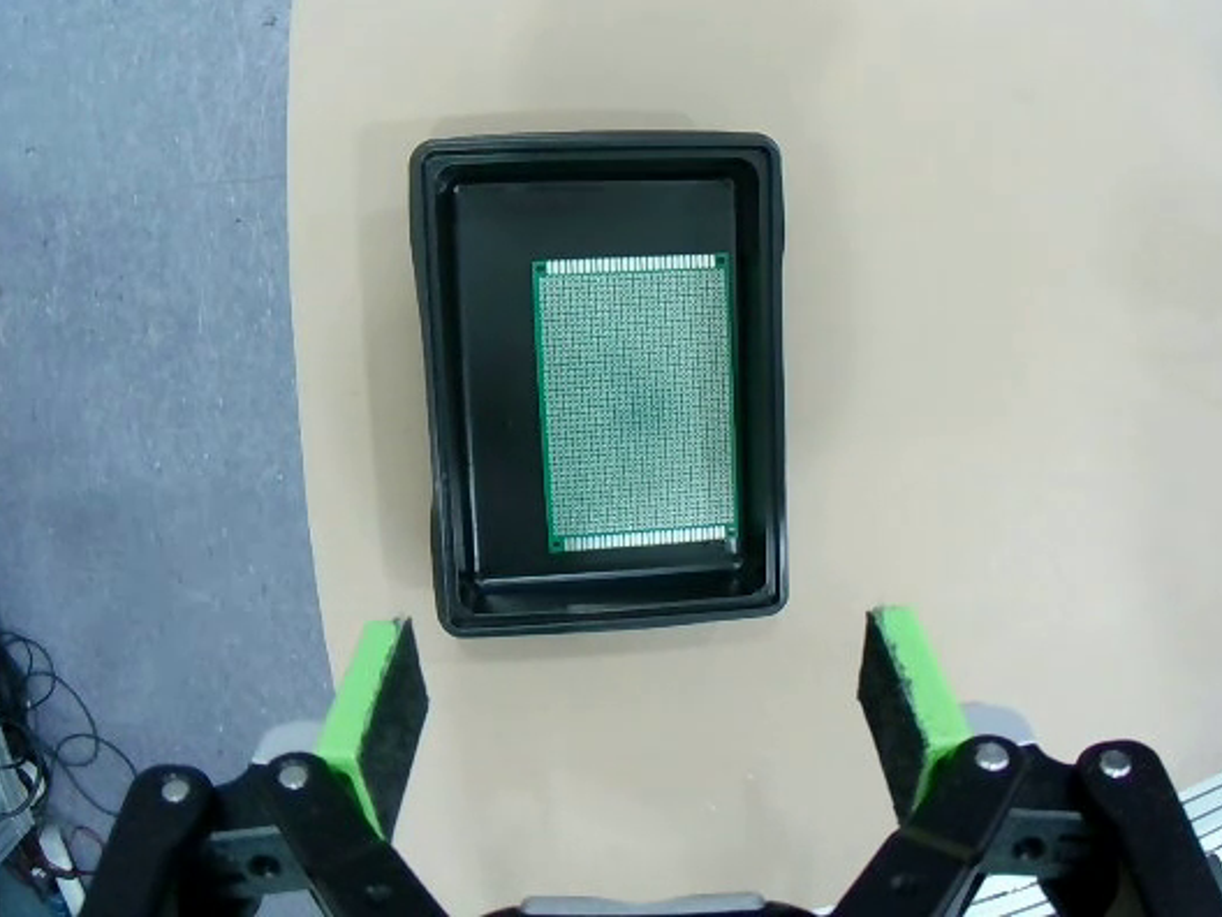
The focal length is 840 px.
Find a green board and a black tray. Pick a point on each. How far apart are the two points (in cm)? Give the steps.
Green board: pixel (632, 336), depth ≈ 33.6 cm
Black tray: pixel (498, 204), depth ≈ 32.4 cm
Gap in the image plane ≈ 7.5 cm
Depth gap = 33.6 − 32.4 = 1.2 cm
Total distance = √(gap in the image plane² + depth gap²) = √(7.5² + 1.2²) = 7.6 cm
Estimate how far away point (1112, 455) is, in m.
0.38
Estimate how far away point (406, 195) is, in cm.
32.2
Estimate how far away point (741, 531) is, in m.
0.35
